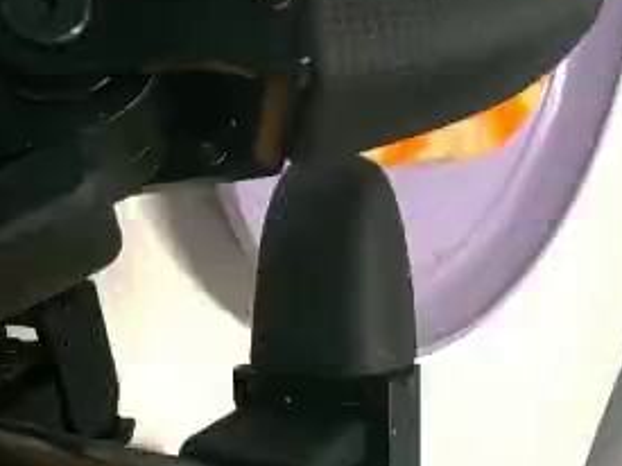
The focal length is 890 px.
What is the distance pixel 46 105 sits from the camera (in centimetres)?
7.2

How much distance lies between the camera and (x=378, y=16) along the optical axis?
0.082 meters

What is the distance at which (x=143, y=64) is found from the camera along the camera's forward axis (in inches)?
2.88

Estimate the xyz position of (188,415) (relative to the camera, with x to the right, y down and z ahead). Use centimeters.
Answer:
(-3.4, 5.0, 24.0)

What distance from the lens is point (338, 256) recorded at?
0.131 metres

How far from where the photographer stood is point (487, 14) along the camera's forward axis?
0.293ft

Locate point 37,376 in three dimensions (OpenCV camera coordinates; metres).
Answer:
(-0.042, 0.022, 0.133)

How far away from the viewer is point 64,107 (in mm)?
73

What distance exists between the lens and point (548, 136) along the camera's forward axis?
0.319 meters

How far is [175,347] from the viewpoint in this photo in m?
0.230

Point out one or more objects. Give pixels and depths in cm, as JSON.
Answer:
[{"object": "plate", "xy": [537, 234], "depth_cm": 31.3}]
